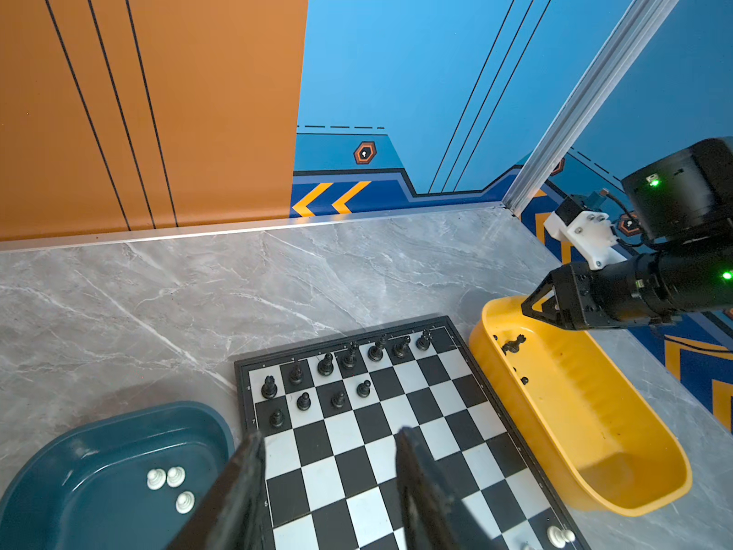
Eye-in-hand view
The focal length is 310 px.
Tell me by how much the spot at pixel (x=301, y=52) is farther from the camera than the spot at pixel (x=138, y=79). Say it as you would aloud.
sixty-two millimetres
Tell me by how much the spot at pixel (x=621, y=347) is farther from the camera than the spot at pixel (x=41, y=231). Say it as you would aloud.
one hundred sixty-nine millimetres
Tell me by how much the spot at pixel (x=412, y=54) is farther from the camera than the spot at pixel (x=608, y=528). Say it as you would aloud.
ninety-eight millimetres
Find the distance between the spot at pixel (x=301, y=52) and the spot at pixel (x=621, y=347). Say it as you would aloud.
six hundred eighty millimetres
